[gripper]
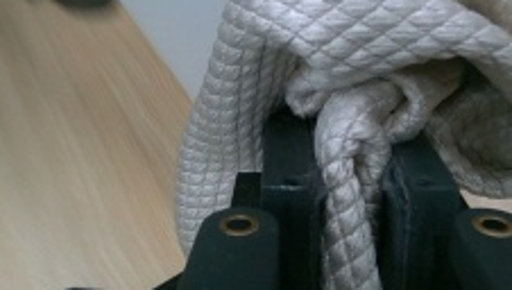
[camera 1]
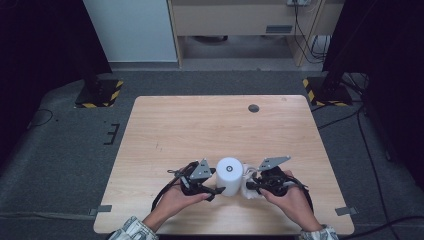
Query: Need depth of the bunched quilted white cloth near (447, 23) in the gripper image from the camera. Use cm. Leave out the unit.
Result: 7.2
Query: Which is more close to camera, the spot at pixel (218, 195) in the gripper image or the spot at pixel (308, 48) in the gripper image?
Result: spot at pixel (308, 48) in the gripper image
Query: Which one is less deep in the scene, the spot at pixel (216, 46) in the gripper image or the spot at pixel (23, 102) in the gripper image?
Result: spot at pixel (216, 46) in the gripper image
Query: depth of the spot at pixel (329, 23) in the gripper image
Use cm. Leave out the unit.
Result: 7.4
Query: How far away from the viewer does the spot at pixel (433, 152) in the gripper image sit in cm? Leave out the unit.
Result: 8.4
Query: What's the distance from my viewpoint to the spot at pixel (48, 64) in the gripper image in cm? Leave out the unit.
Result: 22.9
